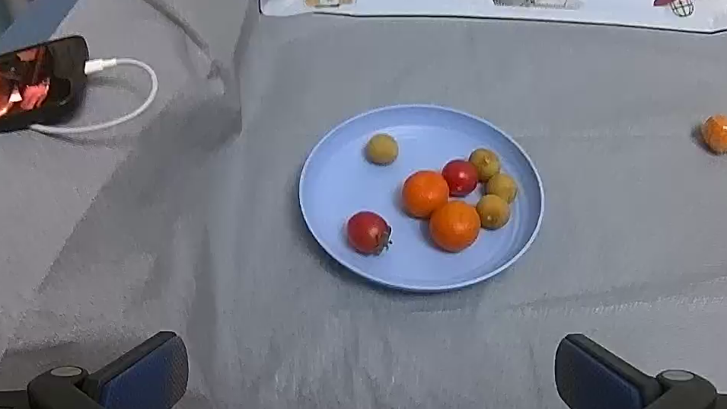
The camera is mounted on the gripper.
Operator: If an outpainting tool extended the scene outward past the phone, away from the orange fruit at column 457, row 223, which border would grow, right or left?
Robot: Left
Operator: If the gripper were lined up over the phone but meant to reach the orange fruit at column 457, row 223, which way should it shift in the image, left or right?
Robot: Right
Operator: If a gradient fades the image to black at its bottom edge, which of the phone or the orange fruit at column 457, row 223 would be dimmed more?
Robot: The orange fruit
